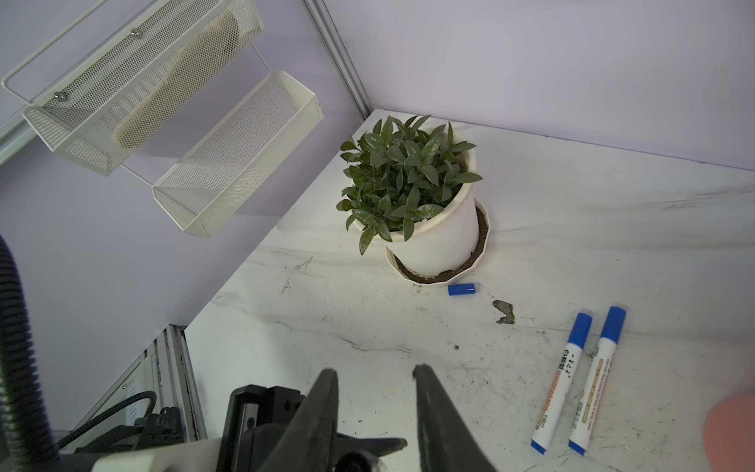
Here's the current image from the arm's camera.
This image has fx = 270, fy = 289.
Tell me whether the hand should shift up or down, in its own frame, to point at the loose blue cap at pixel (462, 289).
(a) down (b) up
a
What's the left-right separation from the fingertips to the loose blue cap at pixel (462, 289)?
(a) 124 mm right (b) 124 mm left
a
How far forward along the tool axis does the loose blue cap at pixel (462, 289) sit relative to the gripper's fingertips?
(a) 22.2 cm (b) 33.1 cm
a
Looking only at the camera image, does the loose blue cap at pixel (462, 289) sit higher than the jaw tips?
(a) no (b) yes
b
